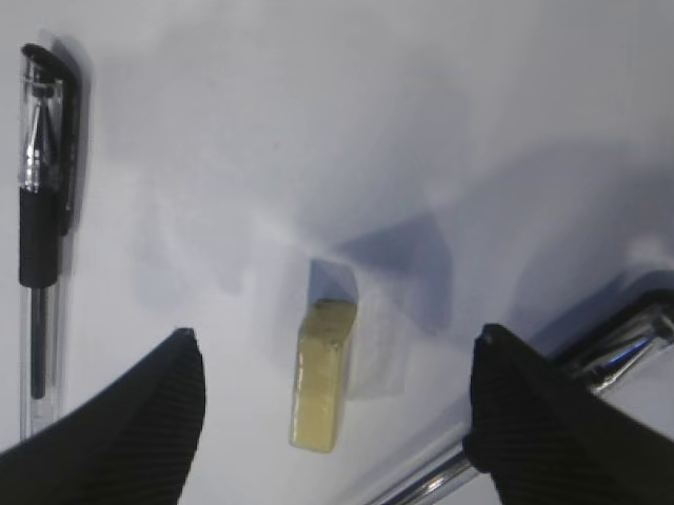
> How far are the gripper fingertips from the eraser located at (319, 384), in mm?
About 13 mm.
